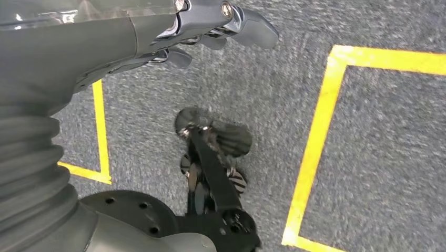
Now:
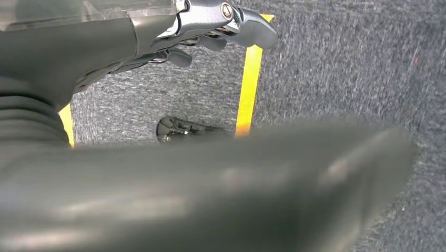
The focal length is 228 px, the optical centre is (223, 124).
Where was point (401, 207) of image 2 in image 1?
out of view
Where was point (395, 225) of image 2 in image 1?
out of view
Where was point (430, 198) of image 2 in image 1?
out of view
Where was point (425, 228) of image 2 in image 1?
out of view
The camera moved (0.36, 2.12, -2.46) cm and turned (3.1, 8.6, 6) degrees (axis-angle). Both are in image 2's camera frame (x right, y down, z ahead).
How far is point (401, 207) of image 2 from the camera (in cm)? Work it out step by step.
In image 1: out of view, so can't triangulate
Estimated depth ~ 27.6 cm
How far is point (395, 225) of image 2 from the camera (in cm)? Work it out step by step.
In image 1: out of view, so can't triangulate
Estimated depth ~ 28.2 cm
